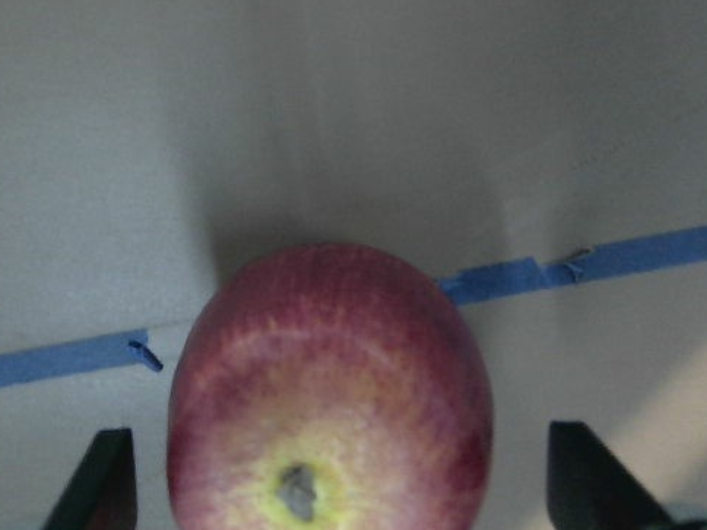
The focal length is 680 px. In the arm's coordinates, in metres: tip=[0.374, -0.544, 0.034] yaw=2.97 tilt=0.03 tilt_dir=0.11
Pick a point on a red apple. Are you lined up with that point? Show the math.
Red apple: at (330, 400)
Where the gripper would land: (336, 440)
Offset right in the image ≈ -0.002 m
Offset up in the image ≈ 0.023 m
Image right, in the arm's axes = (cos(yaw), sin(yaw)) = (cos(2.97), sin(2.97)) = (-0.985, 0.171)
Image up, in the arm's axes = (-sin(yaw), cos(yaw)) = (-0.171, -0.985)
Move = offset right * image right + offset up * image up = -0.002 * (-0.985, 0.171) + 0.023 * (-0.171, -0.985) = (-0.002, -0.023) m
Goal = tip + move = (0.374, -0.544) + (-0.002, -0.023) = (0.372, -0.567) m
Length of the move = sqrt((-0.002)^2 + (-0.023)^2) = 0.023 m
Lined up (within 0.02 m)? 0.023 >= 0.02, so no
